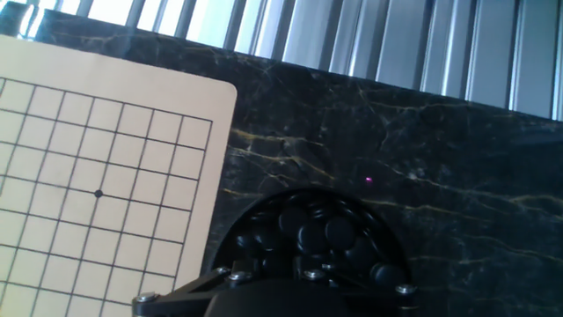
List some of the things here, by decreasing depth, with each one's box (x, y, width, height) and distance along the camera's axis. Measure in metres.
beige go board: [0, 37, 236, 280]; 0.299 m
black bowl: [212, 188, 200, 98]; 0.263 m

